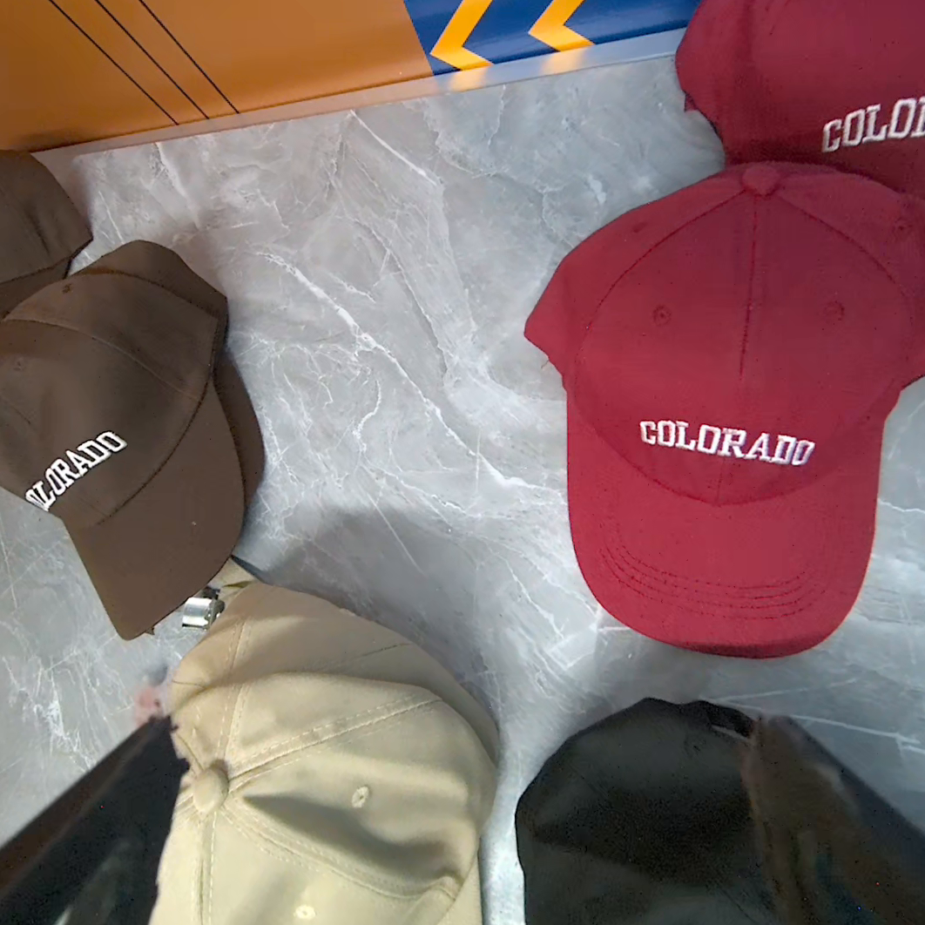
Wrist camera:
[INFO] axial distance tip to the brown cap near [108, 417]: 281 millimeters
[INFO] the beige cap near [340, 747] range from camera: 259 millimeters
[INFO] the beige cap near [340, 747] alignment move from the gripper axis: 56 millimeters to the left and 149 millimeters down
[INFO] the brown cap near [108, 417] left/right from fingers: 237 millimeters to the left
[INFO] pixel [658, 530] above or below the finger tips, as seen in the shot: above
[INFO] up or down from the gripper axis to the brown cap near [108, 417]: down
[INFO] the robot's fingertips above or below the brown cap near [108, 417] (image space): below
